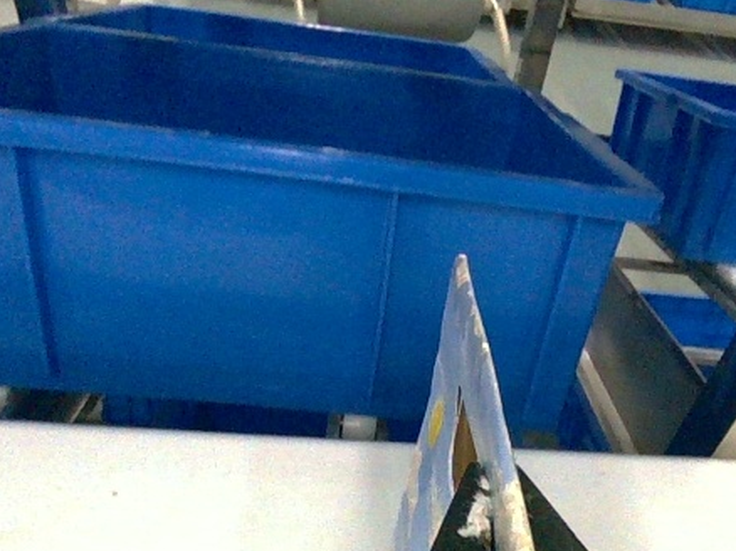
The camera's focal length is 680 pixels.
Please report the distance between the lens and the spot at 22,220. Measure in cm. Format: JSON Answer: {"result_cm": 37}
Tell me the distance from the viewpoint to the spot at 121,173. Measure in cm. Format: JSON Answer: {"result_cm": 36}
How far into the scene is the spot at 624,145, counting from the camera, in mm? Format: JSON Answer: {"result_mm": 1054}
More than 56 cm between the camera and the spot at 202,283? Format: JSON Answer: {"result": false}
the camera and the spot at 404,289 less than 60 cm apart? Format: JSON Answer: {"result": true}
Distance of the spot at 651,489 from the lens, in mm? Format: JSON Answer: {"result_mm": 331}
